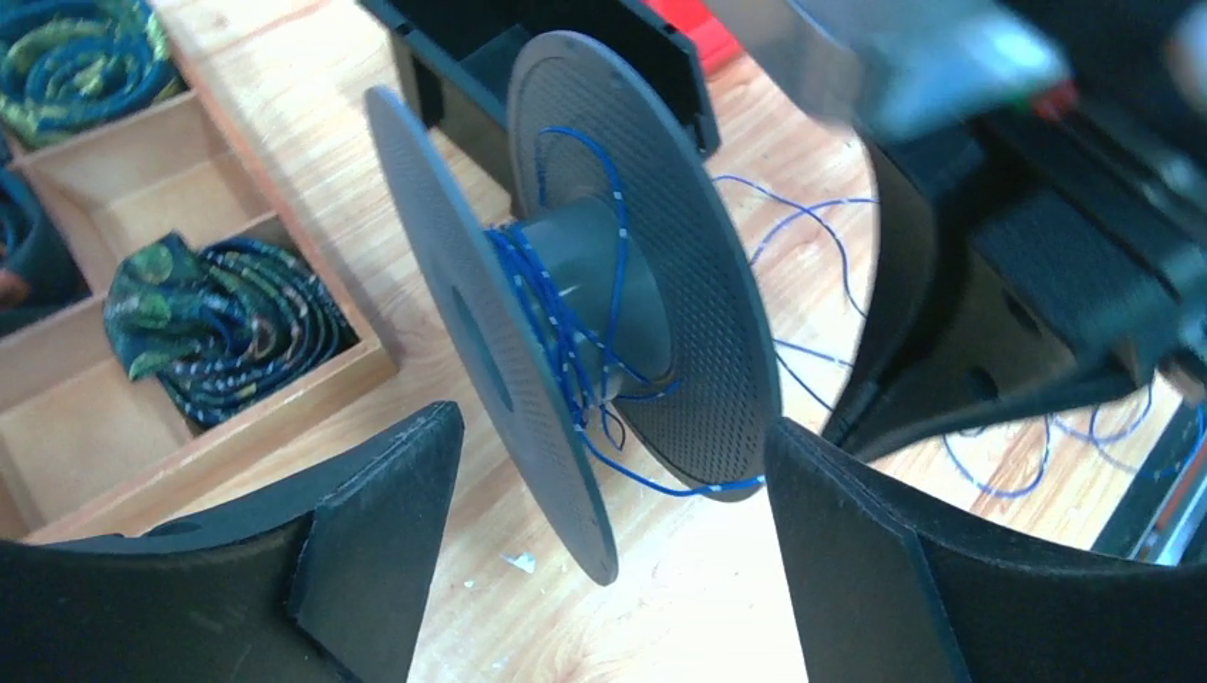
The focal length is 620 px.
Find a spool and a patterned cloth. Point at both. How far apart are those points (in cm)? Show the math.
Spool: pixel (693, 333), depth ~ 21.2 cm
Patterned cloth: pixel (224, 319), depth ~ 26.7 cm
Gap across the image ~ 19.8 cm
Depth gap = 26.7 - 21.2 = 5.5 cm
Distance = sqrt(gap across the image**2 + depth gap**2) = sqrt(19.8**2 + 5.5**2) = 20.5 cm
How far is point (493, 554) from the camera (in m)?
0.31
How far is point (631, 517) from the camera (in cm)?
32.7
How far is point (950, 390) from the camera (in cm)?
12.6
